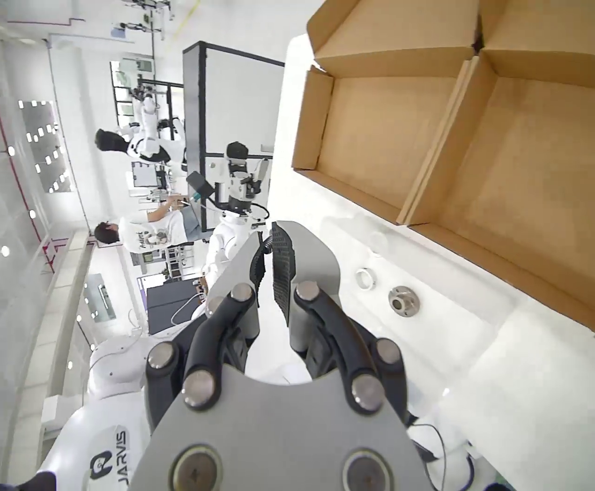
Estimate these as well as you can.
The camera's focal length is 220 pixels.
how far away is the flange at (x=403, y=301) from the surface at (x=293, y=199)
43.1 cm
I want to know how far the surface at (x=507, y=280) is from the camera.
22.4 cm
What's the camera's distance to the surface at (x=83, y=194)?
495.8 cm
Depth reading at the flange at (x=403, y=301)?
38.5 cm
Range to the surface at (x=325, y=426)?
5.2 cm
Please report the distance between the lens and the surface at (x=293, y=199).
69.5 cm
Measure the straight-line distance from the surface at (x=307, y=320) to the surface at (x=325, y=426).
3.4 cm
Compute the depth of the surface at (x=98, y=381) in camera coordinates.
42.5 cm
